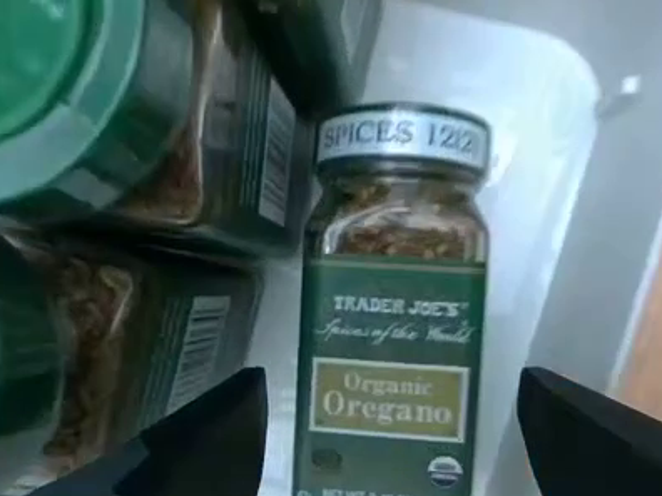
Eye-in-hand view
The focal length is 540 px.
> Is the green-lidded jar near column 5, row 102's pixel x-coordinate less than half the image width? Answer in JSON.
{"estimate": "yes"}
> If the green-lidded jar near column 5, row 102 were moved farther out on its current side of the gripper, which way would it go in the image, left or right? Answer in JSON.
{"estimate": "left"}
